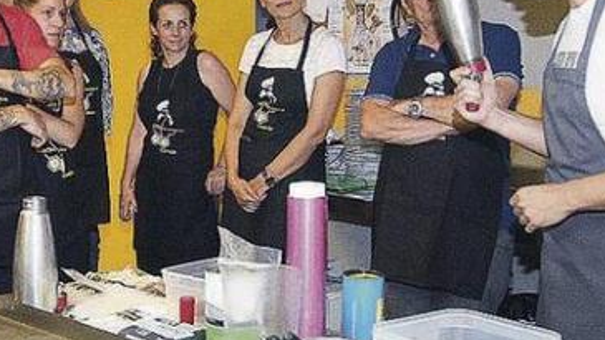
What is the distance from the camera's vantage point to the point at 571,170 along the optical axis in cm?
243

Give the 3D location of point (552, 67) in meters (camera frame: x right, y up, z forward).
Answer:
(0.52, 0.22, 2.47)

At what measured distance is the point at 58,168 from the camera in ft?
11.3

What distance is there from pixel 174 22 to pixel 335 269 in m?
1.96

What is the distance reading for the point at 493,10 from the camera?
4.02 meters

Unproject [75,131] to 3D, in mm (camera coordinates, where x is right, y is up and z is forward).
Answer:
(-699, 118, 3454)

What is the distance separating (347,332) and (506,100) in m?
1.68

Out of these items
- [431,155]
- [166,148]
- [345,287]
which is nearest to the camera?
[345,287]

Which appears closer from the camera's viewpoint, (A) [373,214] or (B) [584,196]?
(B) [584,196]

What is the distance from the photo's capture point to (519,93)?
12.2 ft

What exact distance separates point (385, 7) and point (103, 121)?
1127 millimetres

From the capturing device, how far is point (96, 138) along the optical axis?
4.02 meters

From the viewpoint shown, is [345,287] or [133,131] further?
[133,131]

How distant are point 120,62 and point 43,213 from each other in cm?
361

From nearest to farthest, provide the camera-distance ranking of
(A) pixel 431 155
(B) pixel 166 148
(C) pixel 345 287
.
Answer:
(C) pixel 345 287
(A) pixel 431 155
(B) pixel 166 148

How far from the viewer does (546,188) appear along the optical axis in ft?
7.52

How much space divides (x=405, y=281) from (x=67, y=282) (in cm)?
151

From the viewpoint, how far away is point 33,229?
6.49ft

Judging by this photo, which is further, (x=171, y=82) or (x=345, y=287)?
(x=171, y=82)

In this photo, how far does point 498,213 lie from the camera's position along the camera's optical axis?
3598mm

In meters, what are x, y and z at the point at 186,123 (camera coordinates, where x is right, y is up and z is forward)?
(-0.43, 0.17, 4.22)

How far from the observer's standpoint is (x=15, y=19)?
10.9 ft

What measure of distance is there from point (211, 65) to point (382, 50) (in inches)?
30.4
